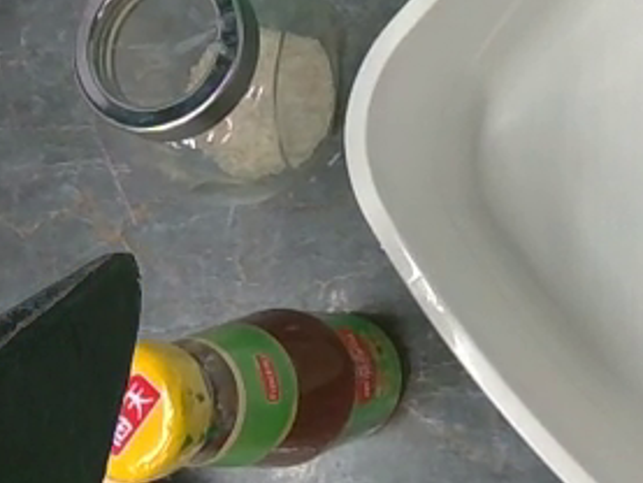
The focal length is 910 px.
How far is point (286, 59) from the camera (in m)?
0.35
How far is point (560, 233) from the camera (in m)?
0.38
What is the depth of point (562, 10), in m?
0.39
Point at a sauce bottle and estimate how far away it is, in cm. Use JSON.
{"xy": [272, 386], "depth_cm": 25.9}
